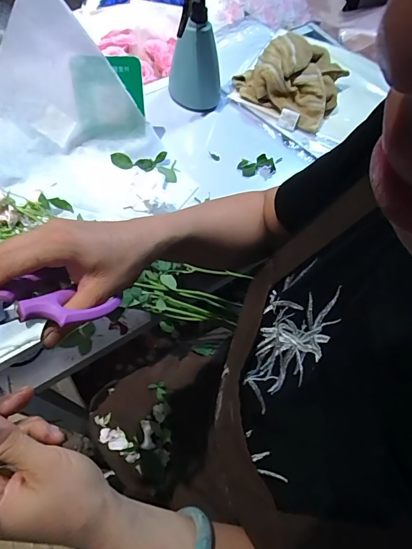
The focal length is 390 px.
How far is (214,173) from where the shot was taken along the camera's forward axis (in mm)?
705

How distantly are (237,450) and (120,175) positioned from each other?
1.677ft

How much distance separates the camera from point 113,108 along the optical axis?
65.7 cm

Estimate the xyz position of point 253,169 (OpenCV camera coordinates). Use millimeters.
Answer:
(86, -192, 708)

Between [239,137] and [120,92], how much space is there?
232 mm

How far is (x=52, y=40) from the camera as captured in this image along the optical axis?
1.943 ft

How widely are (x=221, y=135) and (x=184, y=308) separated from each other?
37.8cm

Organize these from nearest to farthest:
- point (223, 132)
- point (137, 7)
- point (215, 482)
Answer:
point (215, 482)
point (223, 132)
point (137, 7)

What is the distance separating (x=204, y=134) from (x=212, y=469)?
0.58m

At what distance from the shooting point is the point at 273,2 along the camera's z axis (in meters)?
1.15

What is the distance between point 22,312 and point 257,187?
1.749 ft

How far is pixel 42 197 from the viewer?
24.16 inches

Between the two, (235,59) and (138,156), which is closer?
(138,156)

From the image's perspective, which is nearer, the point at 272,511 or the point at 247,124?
the point at 272,511

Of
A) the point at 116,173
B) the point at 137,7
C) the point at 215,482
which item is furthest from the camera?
the point at 137,7

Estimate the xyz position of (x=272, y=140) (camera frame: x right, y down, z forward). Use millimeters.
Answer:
(129, -259, 746)

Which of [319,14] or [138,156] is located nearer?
[138,156]

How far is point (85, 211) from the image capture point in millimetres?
626

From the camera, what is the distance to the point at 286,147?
73.6 centimetres

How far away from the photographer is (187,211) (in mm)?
391

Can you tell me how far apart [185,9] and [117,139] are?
229 millimetres

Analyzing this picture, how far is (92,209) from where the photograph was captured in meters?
0.63

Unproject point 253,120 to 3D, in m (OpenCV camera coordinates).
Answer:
(0.094, -0.307, 0.771)
